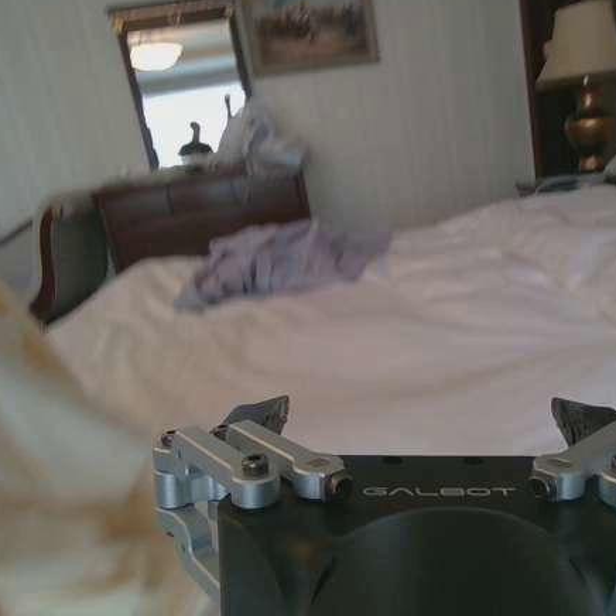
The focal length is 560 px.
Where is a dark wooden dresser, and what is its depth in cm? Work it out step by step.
Position in the image: (160, 214)
Endpoints: (105, 228), (304, 189)
Size in pixels = √((304 - 105)² + (228 - 189)²) = 203 px
True size ≈ 112.6 cm
Depth = focal length × true size / size in pixels = 560 × 112.6 / 203 = 310.6 cm
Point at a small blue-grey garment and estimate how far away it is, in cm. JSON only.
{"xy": [297, 256], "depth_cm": 128.0}
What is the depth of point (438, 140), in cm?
369.3
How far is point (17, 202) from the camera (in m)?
3.41
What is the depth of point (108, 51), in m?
3.30
